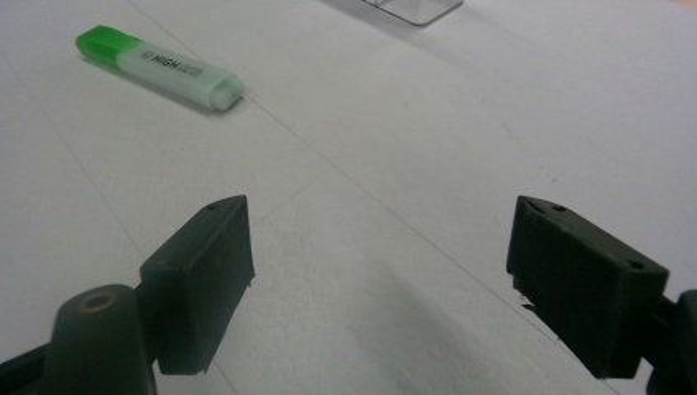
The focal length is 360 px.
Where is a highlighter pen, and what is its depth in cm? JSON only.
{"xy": [204, 84], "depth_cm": 19.4}
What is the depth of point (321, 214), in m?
0.164
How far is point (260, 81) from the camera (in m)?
0.219
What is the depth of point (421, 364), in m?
0.128
